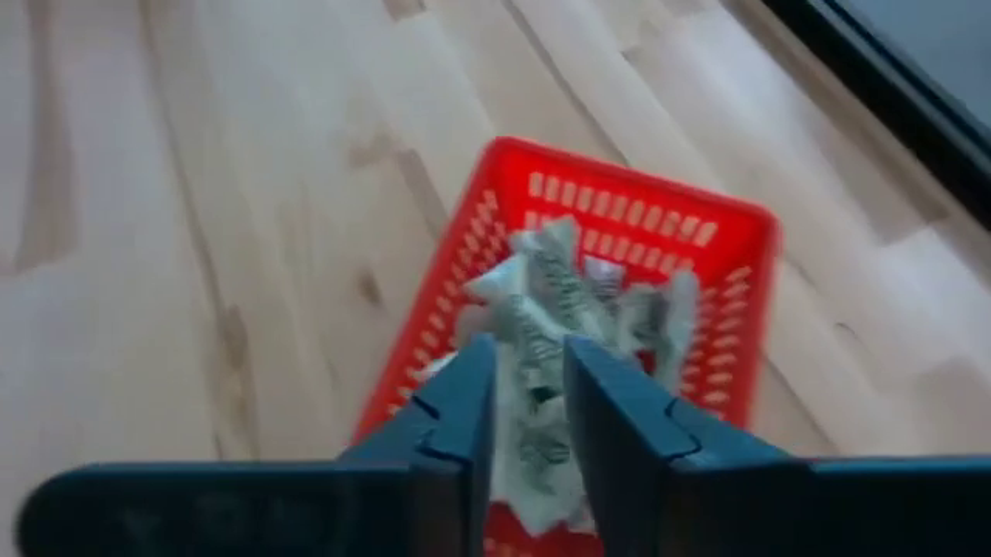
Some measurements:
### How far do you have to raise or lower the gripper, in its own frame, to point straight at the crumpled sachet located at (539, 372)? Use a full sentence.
In the tool frame, the up-or-down offset from the tool line to the crumpled sachet located at (539, 372) is 41 mm down.

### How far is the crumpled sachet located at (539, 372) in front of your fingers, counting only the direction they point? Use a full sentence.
In the gripper's forward direction, the gap from the tips to the crumpled sachet located at (539, 372) measures 62 mm.

